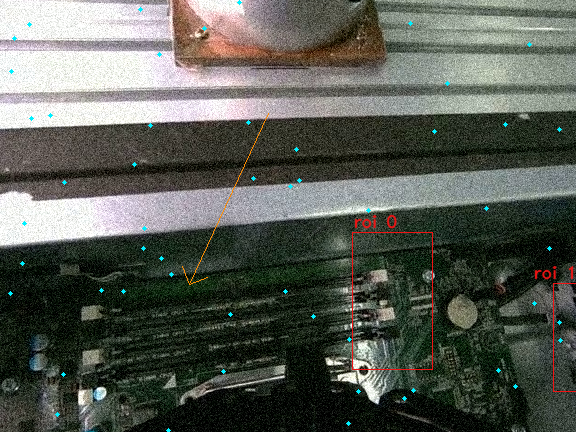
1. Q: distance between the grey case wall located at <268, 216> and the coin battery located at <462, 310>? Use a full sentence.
As the crow flies, the grey case wall located at <268, 216> to the coin battery located at <462, 310> is 19.7cm.
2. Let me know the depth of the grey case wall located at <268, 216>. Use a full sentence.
The estimated depth of the grey case wall located at <268, 216> from the camera is 6.1cm.
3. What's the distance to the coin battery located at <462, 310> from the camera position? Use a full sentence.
Seen from the camera, the coin battery located at <462, 310> lies at a depth of 21.7cm.
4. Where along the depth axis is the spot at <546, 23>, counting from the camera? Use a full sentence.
The spot at <546, 23> appears at a camera distance of 33.6cm.
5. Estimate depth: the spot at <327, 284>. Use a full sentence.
In camera coordinates, the spot at <327, 284> has a depth of 20.9cm.
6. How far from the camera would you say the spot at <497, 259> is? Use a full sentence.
Looking through the camera, the spot at <497, 259> is about 25.5cm away.
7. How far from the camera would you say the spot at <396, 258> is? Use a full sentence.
The range from the camera to the spot at <396, 258> is 22.4cm.
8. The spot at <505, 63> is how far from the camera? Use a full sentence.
The spot at <505, 63> is at a depth of 31.5cm.
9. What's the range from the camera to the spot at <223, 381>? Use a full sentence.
The z-distance from the camera to the spot at <223, 381> is 18.7cm.
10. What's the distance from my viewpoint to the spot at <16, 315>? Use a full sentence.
The spot at <16, 315> lies at roughly 17.9cm from the camera.
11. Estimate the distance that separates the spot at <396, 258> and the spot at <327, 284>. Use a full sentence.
The segment joining the spot at <396, 258> and the spot at <327, 284> has a length of 4.8cm.
